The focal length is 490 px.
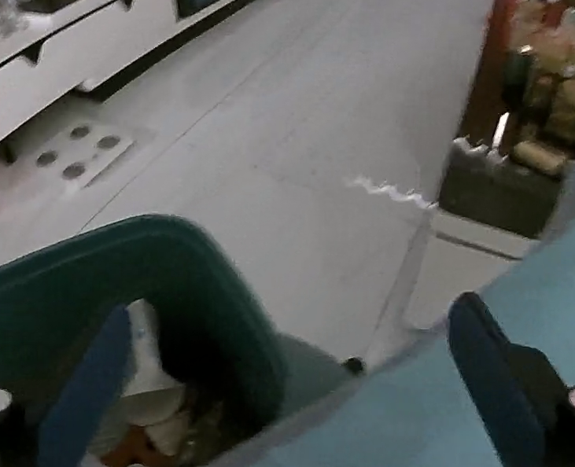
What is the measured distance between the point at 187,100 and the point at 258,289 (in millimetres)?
887

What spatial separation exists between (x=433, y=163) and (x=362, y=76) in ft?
1.87

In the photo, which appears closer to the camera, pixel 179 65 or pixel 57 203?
pixel 57 203

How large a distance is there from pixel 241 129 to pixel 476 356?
153.4 centimetres

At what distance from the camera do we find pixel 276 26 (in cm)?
215.1

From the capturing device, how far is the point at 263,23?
7.156 ft

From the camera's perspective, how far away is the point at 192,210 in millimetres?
1303

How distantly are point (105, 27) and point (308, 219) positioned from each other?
102.1 cm

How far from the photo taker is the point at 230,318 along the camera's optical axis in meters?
0.31

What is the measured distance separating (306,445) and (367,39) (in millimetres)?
2148

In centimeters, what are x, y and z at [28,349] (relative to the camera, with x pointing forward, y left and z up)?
(32.3, 19.5, -9.2)

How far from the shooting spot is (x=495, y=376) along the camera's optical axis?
8.5 centimetres

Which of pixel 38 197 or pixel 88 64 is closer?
pixel 38 197

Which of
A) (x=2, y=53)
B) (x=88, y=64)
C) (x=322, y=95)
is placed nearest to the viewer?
(x=2, y=53)

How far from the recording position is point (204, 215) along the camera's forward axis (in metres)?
1.29

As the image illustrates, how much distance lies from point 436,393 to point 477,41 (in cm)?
231.7

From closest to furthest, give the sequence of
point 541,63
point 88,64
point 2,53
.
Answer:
point 541,63, point 2,53, point 88,64

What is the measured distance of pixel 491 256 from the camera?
0.72m

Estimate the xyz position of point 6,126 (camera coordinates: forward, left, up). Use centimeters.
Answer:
(131.3, 88.7, 31.4)

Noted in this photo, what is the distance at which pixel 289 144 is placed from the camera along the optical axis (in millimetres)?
1514

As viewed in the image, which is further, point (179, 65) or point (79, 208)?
point (179, 65)

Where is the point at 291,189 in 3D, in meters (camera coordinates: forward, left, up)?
(1.375, -0.011, 0.126)

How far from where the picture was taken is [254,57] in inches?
75.99
